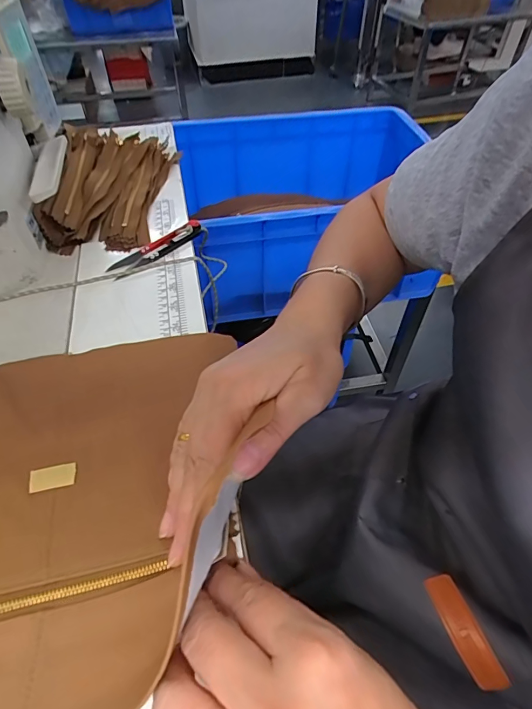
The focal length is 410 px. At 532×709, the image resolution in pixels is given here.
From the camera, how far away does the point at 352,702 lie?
144mm

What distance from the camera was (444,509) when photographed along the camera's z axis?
32.8 cm

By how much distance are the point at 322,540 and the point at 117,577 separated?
246 mm

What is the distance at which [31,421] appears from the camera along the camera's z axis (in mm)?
279

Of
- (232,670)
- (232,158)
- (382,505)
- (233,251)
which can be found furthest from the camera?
(232,158)

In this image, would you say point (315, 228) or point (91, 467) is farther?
point (315, 228)

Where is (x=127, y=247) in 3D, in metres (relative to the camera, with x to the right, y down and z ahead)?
(-0.138, -0.106, 0.411)

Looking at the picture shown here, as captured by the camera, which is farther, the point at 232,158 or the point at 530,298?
the point at 232,158

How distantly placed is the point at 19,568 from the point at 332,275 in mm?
270

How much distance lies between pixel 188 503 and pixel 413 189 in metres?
0.29

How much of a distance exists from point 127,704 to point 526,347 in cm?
25.5

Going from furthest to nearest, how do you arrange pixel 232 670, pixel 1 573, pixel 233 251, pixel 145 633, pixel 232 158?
pixel 232 158 → pixel 233 251 → pixel 1 573 → pixel 145 633 → pixel 232 670

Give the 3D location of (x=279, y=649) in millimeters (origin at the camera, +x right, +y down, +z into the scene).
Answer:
(5, 112, 157)

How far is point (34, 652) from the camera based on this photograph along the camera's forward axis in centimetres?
20.0

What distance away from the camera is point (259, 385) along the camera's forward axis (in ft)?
0.71

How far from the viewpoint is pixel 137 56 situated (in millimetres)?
2090

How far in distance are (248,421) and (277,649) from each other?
96mm

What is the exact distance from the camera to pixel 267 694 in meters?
0.14

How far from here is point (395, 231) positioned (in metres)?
0.35

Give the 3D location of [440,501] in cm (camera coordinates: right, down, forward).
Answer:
(14.0, 11.8, 33.2)

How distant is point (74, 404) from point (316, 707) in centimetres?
22.7

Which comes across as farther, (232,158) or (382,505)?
(232,158)

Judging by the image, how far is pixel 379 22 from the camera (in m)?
2.03
